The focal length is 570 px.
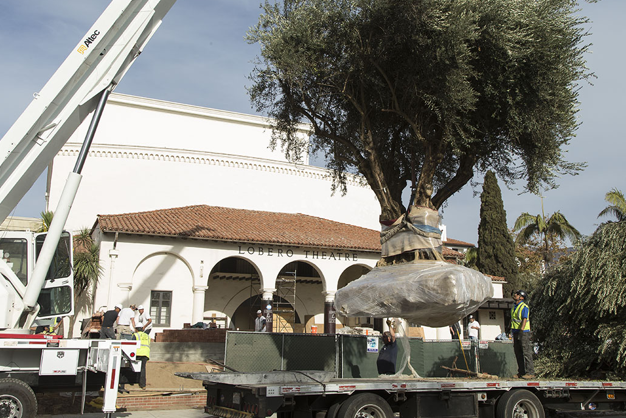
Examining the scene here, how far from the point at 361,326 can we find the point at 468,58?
17486mm

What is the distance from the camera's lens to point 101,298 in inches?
852

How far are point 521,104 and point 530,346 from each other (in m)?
5.65

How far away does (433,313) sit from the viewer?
9.81 metres

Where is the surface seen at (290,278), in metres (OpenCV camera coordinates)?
(-1.11, 3.41, 28.08)

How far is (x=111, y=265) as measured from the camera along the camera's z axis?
21.8 m

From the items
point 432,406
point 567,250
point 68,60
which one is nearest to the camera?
point 432,406

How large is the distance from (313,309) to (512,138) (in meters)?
17.4

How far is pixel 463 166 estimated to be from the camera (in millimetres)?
14676

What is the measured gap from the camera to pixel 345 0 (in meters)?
14.0

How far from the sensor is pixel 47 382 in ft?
32.3

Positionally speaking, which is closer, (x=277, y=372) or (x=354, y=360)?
(x=277, y=372)

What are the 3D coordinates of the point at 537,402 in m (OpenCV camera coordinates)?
(3.95, 3.40, 9.98)

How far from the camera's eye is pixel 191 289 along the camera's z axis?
24034 mm

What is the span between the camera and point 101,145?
2855 centimetres

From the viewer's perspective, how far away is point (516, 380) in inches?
398

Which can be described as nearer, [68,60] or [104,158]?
[68,60]

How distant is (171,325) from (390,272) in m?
15.2

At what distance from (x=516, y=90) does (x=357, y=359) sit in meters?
7.73

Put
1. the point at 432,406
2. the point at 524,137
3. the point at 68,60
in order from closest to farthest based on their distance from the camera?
the point at 432,406
the point at 68,60
the point at 524,137

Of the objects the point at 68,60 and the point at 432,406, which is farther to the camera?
the point at 68,60

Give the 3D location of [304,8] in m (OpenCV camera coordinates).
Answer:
(-0.22, -5.21, 14.58)

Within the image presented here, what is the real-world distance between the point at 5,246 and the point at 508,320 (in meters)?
25.6
